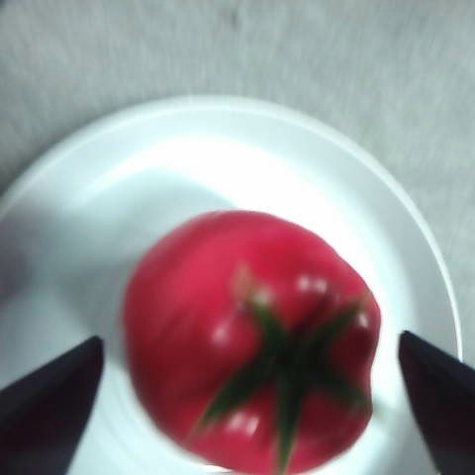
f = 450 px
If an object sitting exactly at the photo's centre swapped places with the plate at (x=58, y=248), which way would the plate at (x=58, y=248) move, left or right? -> right
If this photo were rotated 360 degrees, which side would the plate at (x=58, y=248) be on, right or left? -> left
